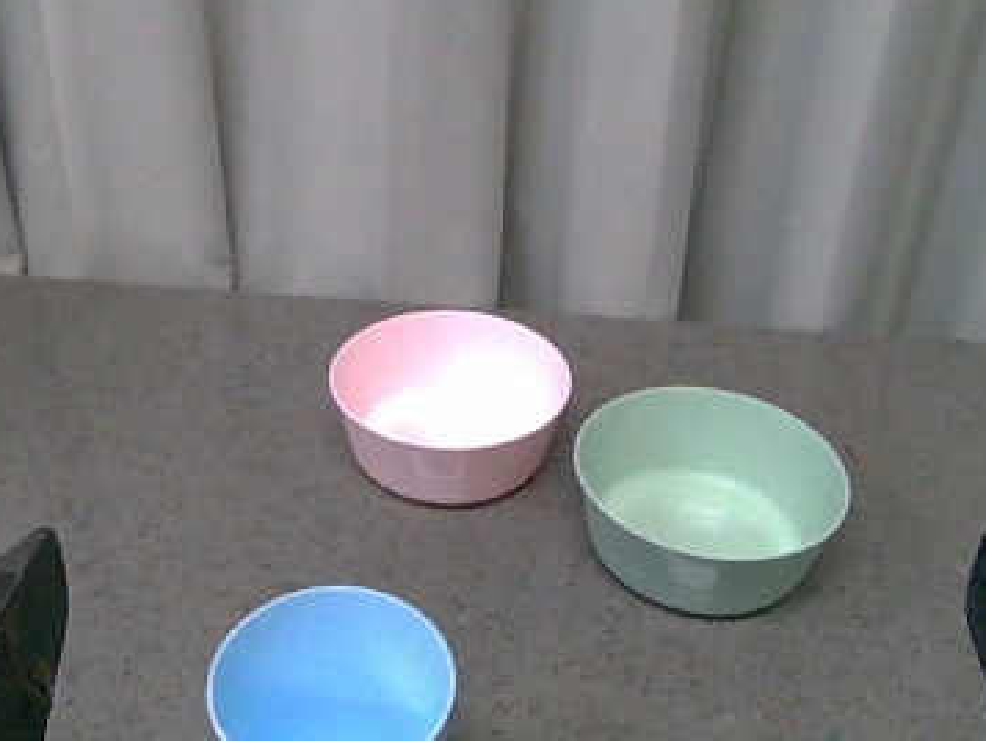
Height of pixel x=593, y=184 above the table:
3.4 in
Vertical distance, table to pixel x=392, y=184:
3.4 in
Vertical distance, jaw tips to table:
11.0 in
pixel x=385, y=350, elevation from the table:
1.4 in
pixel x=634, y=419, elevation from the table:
1.5 in
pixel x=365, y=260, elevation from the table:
1.2 in
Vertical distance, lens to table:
13.8 in
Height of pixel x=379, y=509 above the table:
0.0 in
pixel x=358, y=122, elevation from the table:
4.9 in
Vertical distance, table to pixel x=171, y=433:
0.0 in
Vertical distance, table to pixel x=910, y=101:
5.6 in
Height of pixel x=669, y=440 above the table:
1.0 in
